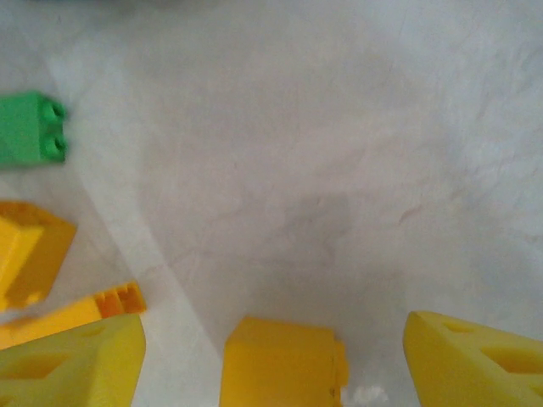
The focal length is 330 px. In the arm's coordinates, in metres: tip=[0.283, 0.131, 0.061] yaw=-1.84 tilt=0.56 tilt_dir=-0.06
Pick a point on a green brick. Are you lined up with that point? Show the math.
Green brick: pixel (32, 140)
Where the gripper would land: (287, 296)
Error right in the image ≈ -0.111 m
Error up in the image ≈ 0.069 m
Image right, in the arm's axes = (cos(yaw), sin(yaw)) = (cos(-1.84), sin(-1.84)) = (-0.266, -0.964)
Image up, in the arm's axes = (-sin(yaw), cos(yaw)) = (0.964, -0.266)
Move = error right * image right + error up * image up = -0.111 * (-0.266, -0.964) + 0.069 * (0.964, -0.266) = (0.096, 0.089) m
Target = tip + move = (0.283, 0.131) + (0.096, 0.089) = (0.379, 0.220) m
Distance to move = sqrt(0.096^2 + 0.089^2) = 0.131 m
Lined up (within 0.02 m)? 0.131 >= 0.02, so no
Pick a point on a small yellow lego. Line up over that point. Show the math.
Small yellow lego: pixel (36, 237)
Where the gripper would land: (287, 296)
Error right in the image ≈ -0.098 m
Error up in the image ≈ 0.026 m
Image right, in the arm's axes = (cos(yaw), sin(yaw)) = (cos(-1.84), sin(-1.84)) = (-0.266, -0.964)
Image up, in the arm's axes = (-sin(yaw), cos(yaw)) = (0.964, -0.266)
Move = error right * image right + error up * image up = -0.098 * (-0.266, -0.964) + 0.026 * (0.964, -0.266) = (0.051, 0.088) m
Target = tip + move = (0.283, 0.131) + (0.051, 0.088) = (0.334, 0.219) m
Distance to move = sqrt(0.051^2 + 0.088^2) = 0.102 m
Lined up before moving (within 0.02 m)? 0.102 >= 0.02, so no
